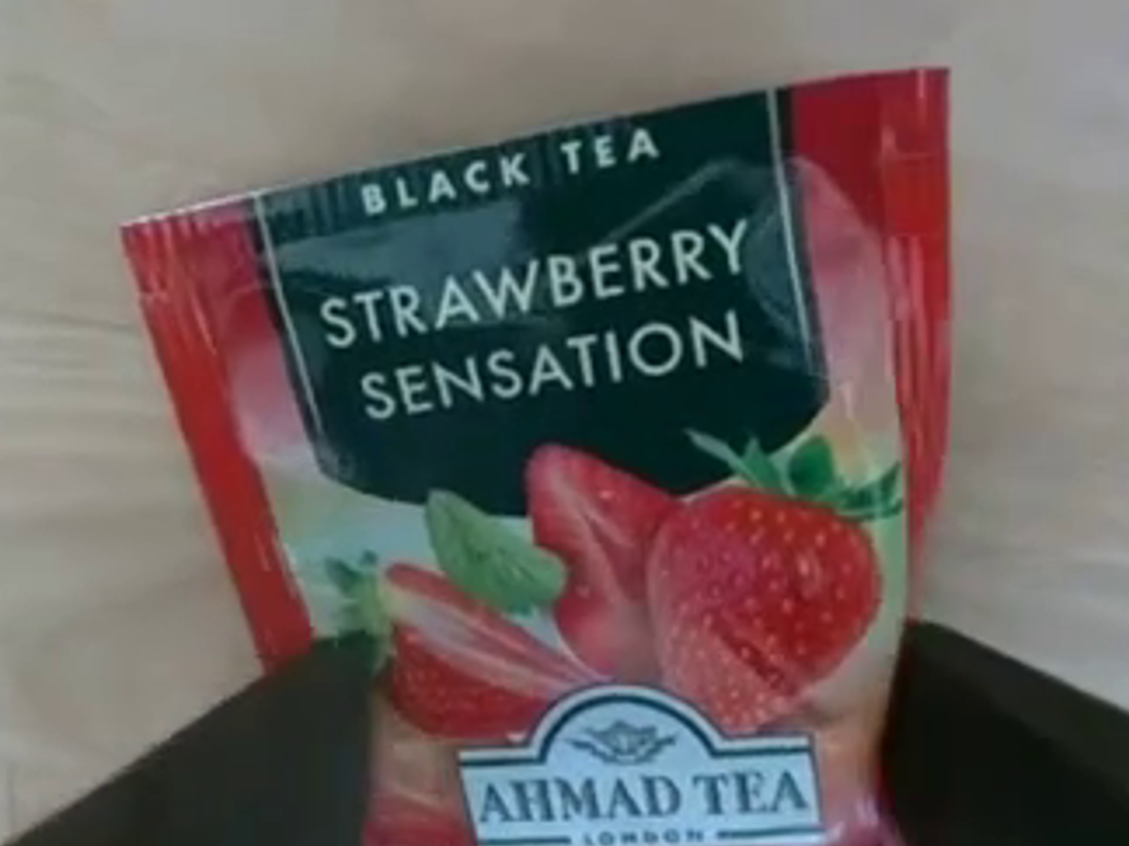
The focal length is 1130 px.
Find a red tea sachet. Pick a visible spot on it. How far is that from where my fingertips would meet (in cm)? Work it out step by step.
Where the fingertips would meet: pixel (619, 654), depth ≈ 11.0 cm
Red tea sachet: pixel (555, 353), depth ≈ 7.6 cm
Ahead = object depth - fingertip depth = 7.6 - 11.0 = -3.4 cm
Right of the fingertips ≈ -0.7 cm
Down from the fingertips ≈ -2.6 cm
Straight-line distance = sqrt(ahead^2 + right^2 + down^2) = sqrt((-3.4)^2 + (-0.7)^2 + (-2.6)^2) = 4.3 cm
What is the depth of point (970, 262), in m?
0.08
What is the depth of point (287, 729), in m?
0.08
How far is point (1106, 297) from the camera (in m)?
0.08
